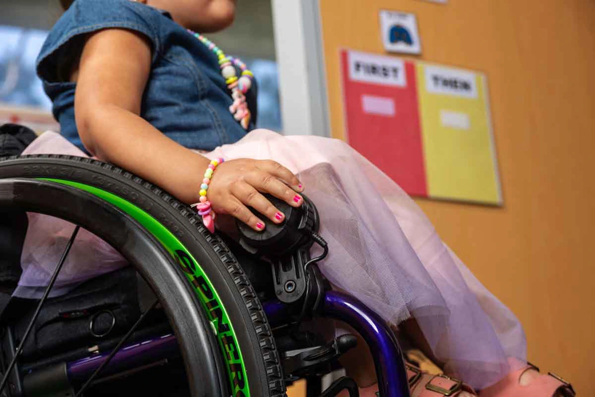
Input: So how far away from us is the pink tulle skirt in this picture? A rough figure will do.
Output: I'd estimate 47 inches.
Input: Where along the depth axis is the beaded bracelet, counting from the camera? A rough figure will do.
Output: Depth: 47 inches.
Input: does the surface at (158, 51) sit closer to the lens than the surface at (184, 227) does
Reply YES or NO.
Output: NO
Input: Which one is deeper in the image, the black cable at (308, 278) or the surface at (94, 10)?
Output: It's the surface at (94, 10).
